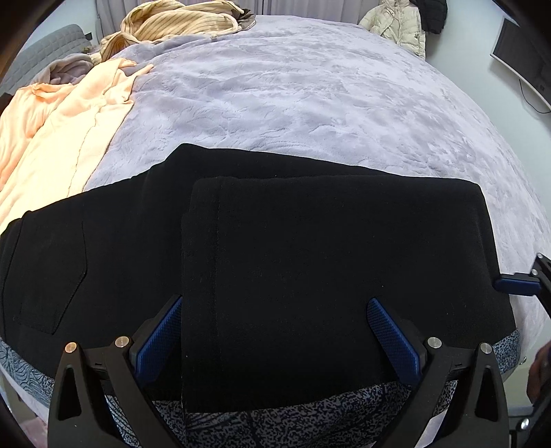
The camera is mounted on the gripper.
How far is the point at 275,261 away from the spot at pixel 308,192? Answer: About 4.4 cm.
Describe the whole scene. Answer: Folded black fabric with a speckled dark grey edge lies on a light grey, wrinkled bed-like surface. Dark gripper fingers with blue pads reach in from the bottom, and part of another gripper shows at the right edge. Pale orange, tan and cream fabrics lie toward the back.
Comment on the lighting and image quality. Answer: The scene is evenly and brightly lit, and the fabric is mostly clear, though its black areas show little detail.
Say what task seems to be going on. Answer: Grippers appear to be folding or handling a piece of black fabric on a bed-like surface.
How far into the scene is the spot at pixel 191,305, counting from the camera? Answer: About 9.7 cm.
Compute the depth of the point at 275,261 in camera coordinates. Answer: About 10.8 cm.
